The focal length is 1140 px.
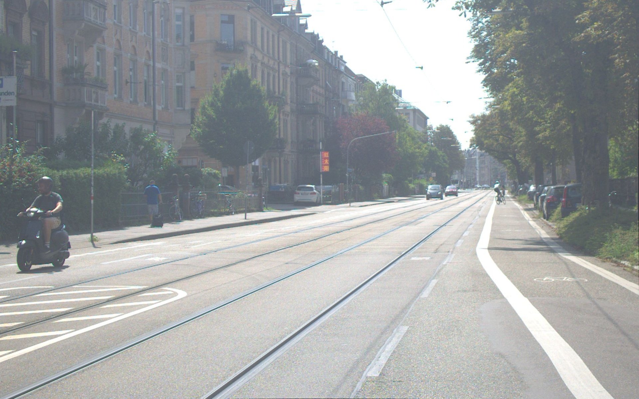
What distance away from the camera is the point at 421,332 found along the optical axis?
1155 cm

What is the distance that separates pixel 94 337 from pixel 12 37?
93.7ft

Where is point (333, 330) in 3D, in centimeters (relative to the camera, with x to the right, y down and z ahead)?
(17, 138, 1176)

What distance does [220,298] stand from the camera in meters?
15.4

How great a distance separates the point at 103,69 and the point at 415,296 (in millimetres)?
41475

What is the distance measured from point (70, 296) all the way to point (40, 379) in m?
6.99

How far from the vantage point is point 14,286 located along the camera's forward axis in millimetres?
17135

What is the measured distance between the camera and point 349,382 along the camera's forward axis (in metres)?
8.68

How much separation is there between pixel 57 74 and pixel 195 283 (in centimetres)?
3316

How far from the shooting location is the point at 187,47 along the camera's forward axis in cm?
6782

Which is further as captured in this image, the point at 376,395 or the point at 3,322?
the point at 3,322

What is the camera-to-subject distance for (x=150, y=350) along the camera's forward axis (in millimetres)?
10504

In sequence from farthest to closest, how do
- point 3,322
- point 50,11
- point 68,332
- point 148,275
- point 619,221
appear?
point 50,11 → point 619,221 → point 148,275 → point 3,322 → point 68,332

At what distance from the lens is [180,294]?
1597 centimetres

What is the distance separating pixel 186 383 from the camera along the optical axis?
28.6ft

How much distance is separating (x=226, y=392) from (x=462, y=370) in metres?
2.03

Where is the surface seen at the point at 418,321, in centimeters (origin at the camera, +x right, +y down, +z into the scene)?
(111, 137, 1255)

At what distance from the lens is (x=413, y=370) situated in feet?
30.3

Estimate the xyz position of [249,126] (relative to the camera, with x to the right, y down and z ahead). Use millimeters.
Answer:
(-4246, -4287, 71043)

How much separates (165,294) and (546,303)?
529 cm

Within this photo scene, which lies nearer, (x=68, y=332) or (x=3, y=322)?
(x=68, y=332)

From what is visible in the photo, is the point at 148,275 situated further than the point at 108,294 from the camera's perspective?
Yes

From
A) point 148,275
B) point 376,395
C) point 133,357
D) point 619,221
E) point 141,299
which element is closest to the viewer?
point 376,395
